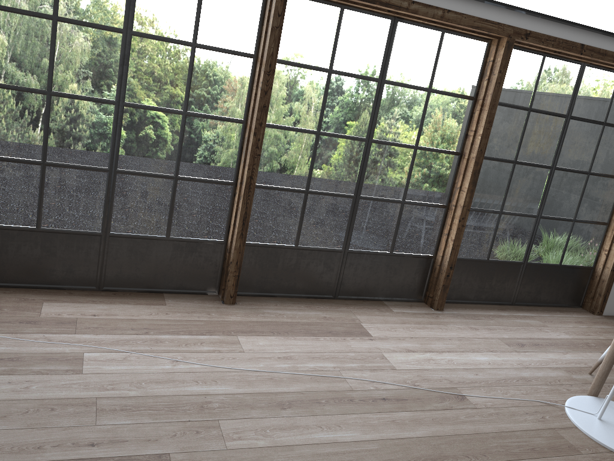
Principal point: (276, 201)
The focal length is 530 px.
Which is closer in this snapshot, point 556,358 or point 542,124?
point 556,358

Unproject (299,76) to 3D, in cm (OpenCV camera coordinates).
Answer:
(15, -86, 362)

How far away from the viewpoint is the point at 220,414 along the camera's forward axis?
2.54m

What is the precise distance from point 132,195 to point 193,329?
960 mm

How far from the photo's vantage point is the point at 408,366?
3.32 m

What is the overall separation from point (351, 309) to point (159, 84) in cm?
216

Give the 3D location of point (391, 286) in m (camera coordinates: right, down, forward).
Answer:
(0.94, 0.69, 4.32)

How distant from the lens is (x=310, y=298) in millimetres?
4113

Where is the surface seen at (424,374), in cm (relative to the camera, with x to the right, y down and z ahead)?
(91, 106, 326)

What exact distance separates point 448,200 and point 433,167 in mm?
326

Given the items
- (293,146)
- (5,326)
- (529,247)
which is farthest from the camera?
(529,247)

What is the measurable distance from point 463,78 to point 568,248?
198 cm

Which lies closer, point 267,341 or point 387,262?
point 267,341

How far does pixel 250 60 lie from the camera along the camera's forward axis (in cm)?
349

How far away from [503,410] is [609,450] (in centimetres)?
53

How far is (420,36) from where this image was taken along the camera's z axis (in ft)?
12.5

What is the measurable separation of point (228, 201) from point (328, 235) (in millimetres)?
840

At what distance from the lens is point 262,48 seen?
11.2 feet

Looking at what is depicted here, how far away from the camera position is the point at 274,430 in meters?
2.49

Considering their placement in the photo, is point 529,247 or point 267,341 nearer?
point 267,341

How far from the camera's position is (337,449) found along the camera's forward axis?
2.44 metres

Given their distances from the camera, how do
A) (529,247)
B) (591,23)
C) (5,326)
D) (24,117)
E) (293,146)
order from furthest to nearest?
(529,247) > (591,23) > (293,146) > (24,117) > (5,326)

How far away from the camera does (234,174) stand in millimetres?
3663
